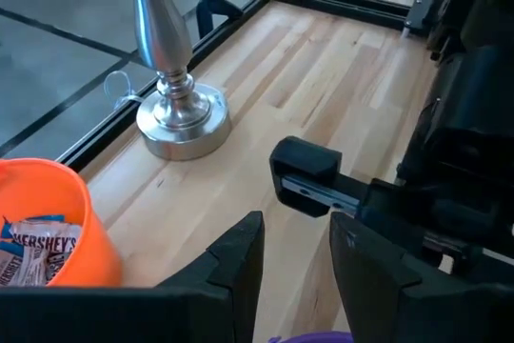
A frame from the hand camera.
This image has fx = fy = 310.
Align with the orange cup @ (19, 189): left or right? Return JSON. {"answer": "left"}
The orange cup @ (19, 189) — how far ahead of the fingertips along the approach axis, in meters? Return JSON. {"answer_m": 0.164}
